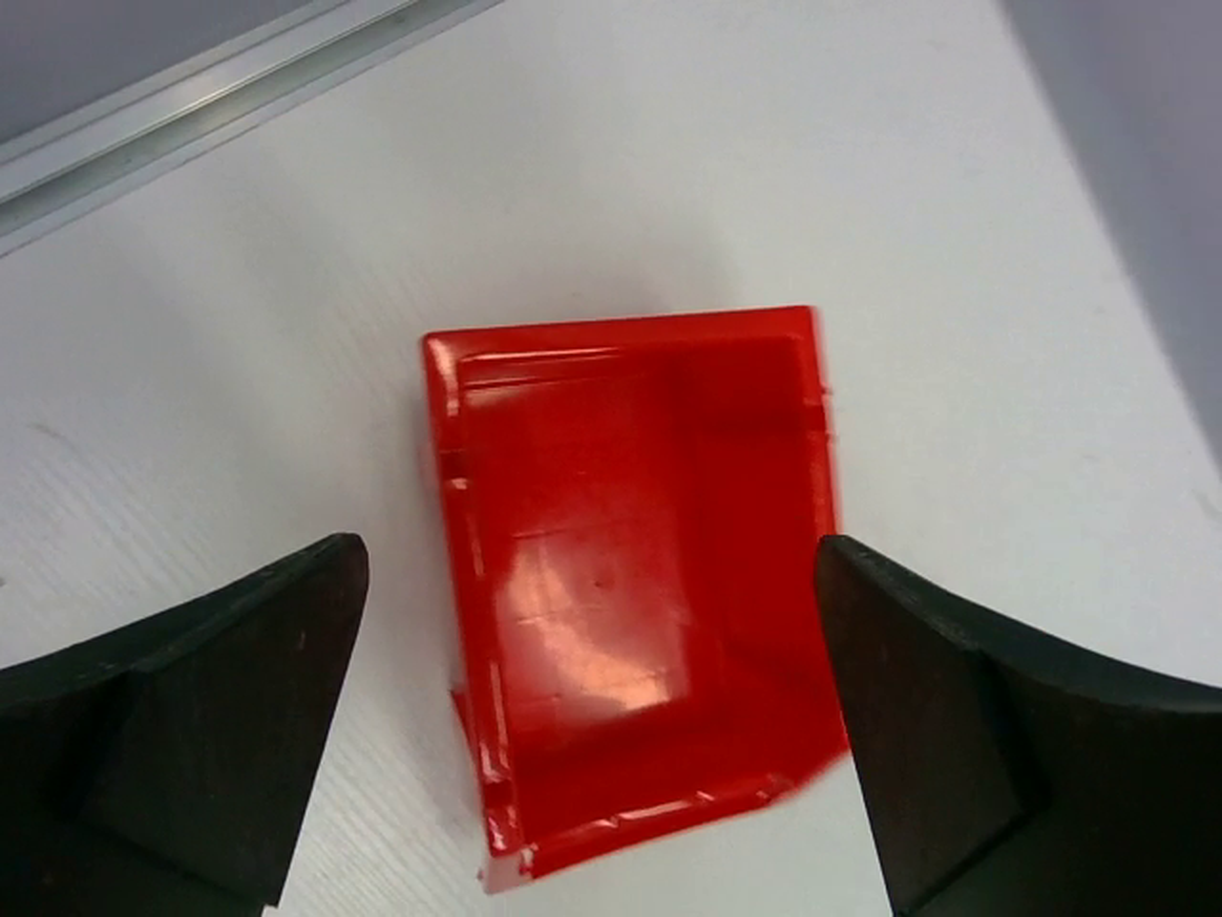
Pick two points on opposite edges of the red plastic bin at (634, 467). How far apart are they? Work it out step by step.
Real size ≈ 17.0 cm
Edges: (618, 319), (666, 831)
Size in the image = √((666 − 618)² + (831 − 319)²) = 514 px
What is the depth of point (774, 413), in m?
0.242
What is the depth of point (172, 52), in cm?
24.2
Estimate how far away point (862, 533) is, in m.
0.332
